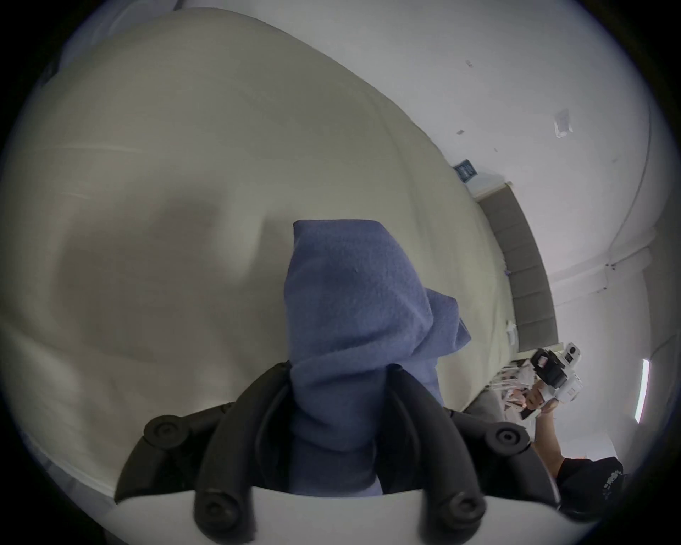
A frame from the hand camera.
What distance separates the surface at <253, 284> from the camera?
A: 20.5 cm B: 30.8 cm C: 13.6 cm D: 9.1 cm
C
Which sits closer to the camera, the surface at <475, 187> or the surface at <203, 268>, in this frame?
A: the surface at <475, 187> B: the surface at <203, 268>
B
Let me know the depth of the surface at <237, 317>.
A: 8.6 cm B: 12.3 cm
B
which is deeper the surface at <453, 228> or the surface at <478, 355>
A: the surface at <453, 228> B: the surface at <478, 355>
A
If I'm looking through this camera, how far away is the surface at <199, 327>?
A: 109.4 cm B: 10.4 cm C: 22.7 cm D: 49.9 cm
B
